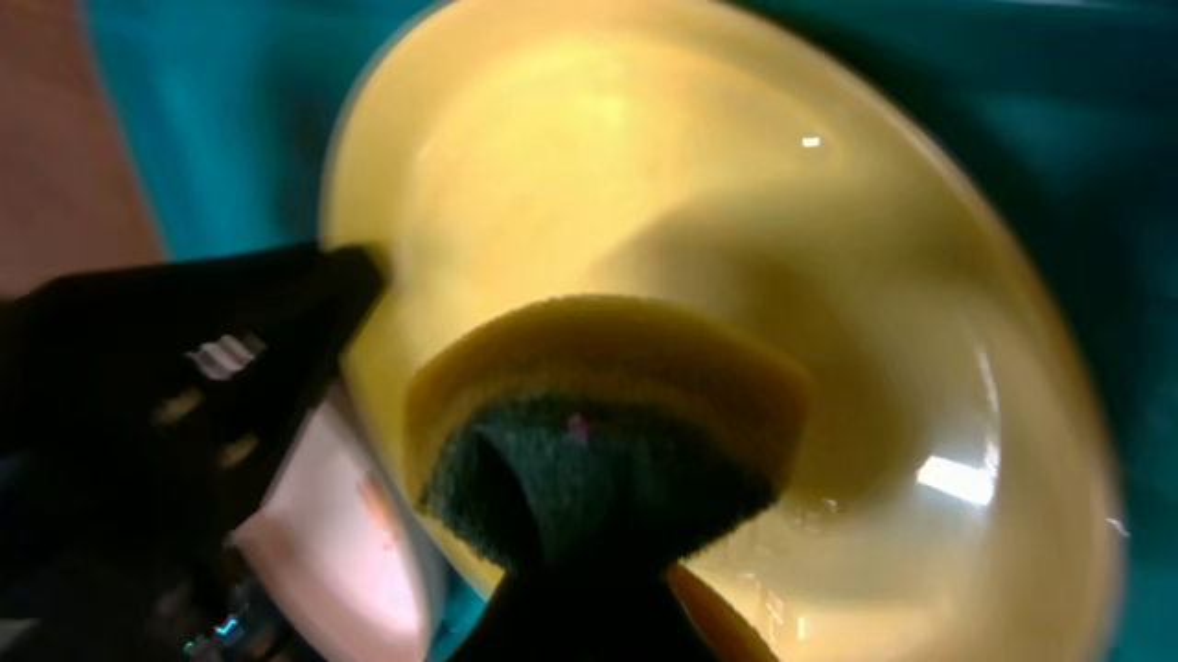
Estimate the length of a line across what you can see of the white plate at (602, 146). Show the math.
Physical size ≈ 19.4 cm
Opposite edges: (337, 133), (1114, 500)
Apparent size = √((1114 − 337)² + (500 − 133)²) = 859 px
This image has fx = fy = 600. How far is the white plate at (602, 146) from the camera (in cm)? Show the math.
Distance from the camera = focal length × physical size ÷ apparent size = 600 × 19.4 ÷ 859 = 13.6 cm
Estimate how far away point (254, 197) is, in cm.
24.6
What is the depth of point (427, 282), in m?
0.180
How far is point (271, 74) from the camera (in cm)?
20.2
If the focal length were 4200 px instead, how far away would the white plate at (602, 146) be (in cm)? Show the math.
Distance from the camera = focal length × physical size ÷ apparent size = 4200 × 19.4 ÷ 859 = 94.9 cm
